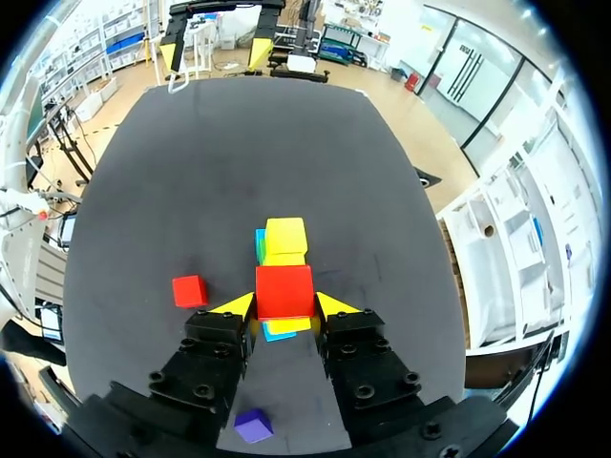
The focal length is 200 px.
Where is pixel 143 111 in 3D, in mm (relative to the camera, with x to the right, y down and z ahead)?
(-362, -271, 335)

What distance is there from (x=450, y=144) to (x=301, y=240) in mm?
3468

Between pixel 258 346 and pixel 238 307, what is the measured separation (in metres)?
0.138

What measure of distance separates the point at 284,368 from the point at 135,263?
0.225 m

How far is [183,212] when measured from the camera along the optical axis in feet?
0.808

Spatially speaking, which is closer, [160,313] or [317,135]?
[160,313]

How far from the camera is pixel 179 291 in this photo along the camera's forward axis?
174mm

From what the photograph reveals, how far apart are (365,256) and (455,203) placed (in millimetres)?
1394

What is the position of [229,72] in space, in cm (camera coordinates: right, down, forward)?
(-82.6, -196.8, 202.8)

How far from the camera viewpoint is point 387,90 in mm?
2638

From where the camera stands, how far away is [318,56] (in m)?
2.668

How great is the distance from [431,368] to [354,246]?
244 mm

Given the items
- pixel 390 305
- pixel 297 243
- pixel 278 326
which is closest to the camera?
pixel 278 326

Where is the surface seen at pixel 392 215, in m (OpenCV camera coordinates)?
(0.167, -0.012, 0.308)

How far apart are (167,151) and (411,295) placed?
46.1 centimetres

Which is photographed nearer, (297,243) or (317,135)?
(297,243)

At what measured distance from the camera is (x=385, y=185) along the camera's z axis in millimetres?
337

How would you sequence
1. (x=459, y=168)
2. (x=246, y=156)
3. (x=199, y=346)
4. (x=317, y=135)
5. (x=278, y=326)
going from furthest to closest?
(x=459, y=168), (x=317, y=135), (x=246, y=156), (x=278, y=326), (x=199, y=346)

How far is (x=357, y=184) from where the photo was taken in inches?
12.72

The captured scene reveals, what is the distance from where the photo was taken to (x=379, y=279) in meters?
0.251

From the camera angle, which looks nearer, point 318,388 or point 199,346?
point 199,346

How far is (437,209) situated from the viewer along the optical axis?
1493 mm

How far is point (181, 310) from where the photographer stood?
19.0 cm
